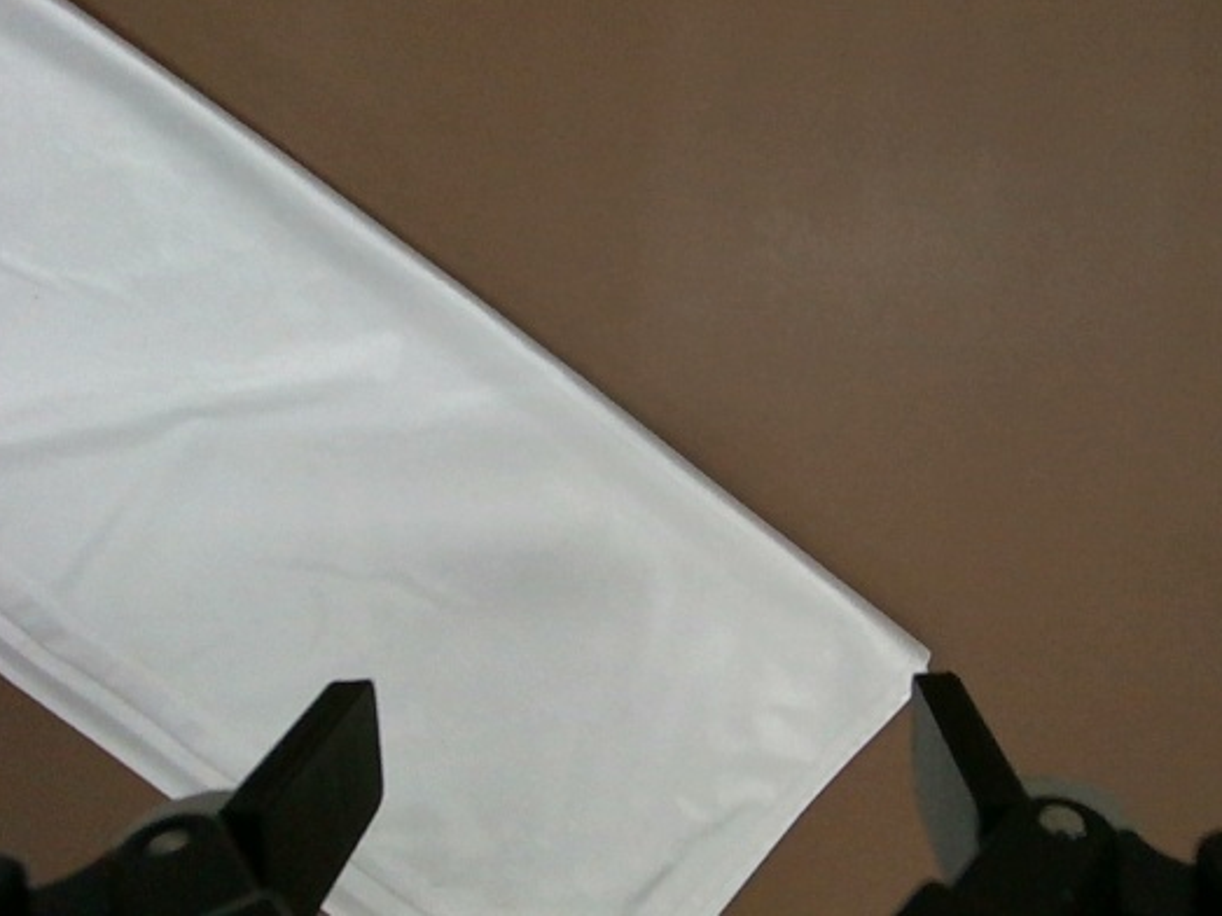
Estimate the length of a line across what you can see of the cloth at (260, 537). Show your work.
Actual size: about 36.6 cm
Edge pixels: (103, 748), (452, 282)
Size in pixels = sqrt((452 - 103)^2 + (748 - 282)^2) = 582 px
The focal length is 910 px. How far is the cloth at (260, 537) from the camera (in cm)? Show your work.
Distance = focal length * actual size / size in pixels = 910 * 36.6 / 582 = 57.2 cm
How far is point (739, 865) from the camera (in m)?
0.565
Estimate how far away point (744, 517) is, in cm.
56.1
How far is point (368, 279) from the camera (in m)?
0.559
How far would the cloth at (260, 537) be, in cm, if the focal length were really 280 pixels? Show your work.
Distance = focal length * actual size / size in pixels = 280 * 36.6 / 582 = 17.6 cm
